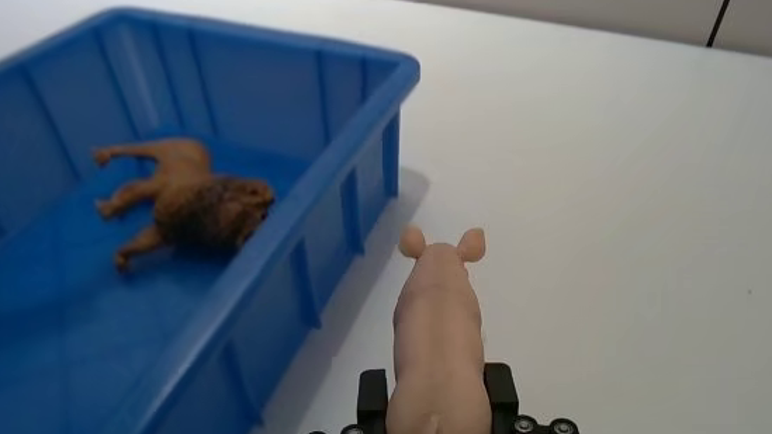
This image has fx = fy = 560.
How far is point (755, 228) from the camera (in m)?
0.296
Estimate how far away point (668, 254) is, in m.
0.278
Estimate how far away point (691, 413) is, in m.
0.214
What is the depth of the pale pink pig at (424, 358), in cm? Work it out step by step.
Physical size: about 2.7 cm
Endpoints: (392, 357), (484, 362)
Size in the image = sqrt((484 - 392)^2 + (362 - 357)^2) = 92 px
Distance from the camera = focal length * physical size / size in the image = 560 * 2.7 / 92 = 16.4 cm
